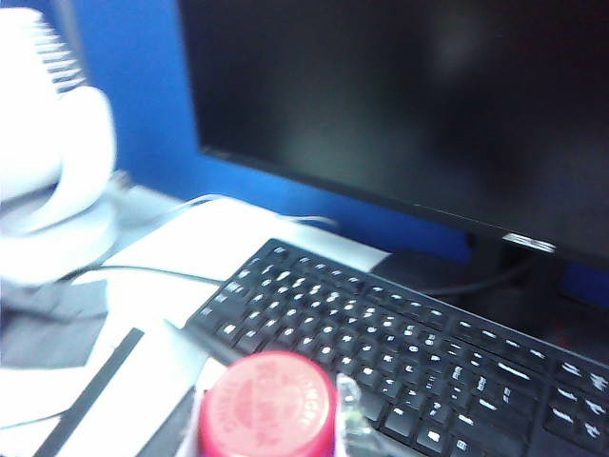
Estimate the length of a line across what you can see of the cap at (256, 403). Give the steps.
True size ≈ 2.8 cm
Edges: (201, 403), (338, 403)
Size in pixels = 338 - 201 = 137 px
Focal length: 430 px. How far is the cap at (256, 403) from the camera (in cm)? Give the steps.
Depth = focal length × true size / size in pixels = 430 × 2.8 / 137 = 8.8 cm
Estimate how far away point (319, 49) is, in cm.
30.9
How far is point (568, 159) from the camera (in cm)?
26.8
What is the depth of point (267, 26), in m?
0.32
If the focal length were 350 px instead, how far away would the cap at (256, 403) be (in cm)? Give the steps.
Depth = focal length × true size / size in pixels = 350 × 2.8 / 137 = 7.2 cm
